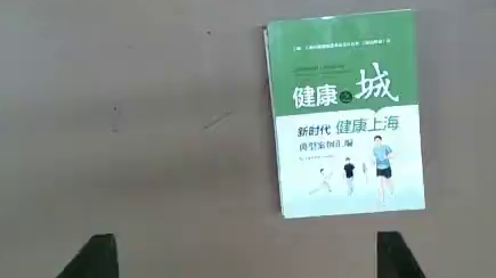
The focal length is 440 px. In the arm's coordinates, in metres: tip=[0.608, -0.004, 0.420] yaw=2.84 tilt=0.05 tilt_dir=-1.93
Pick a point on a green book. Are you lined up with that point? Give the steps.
Green book: at (344, 116)
Where the gripper would land: (268, 102)
Error right in the image ≈ 0.091 m
Error up in the image ≈ -0.013 m
Image right, in the arm's axes = (cos(yaw), sin(yaw)) = (cos(2.84), sin(2.84)) = (-0.955, 0.297)
Image up, in the arm's axes = (-sin(yaw), cos(yaw)) = (-0.297, -0.955)
Move = error right × image right + error up × image up = 0.091 × (-0.955, 0.297) + (-0.013) × (-0.297, -0.955) = (-0.083, 0.039) m
Target = tip + move = (0.608, -0.004) + (-0.083, 0.039) = (0.525, 0.035) m
Length of the move = √((-0.083)² + 0.039²) = 0.092 m
Lined up (within 0.02 m)? 0.092 ≥ 0.02, so no
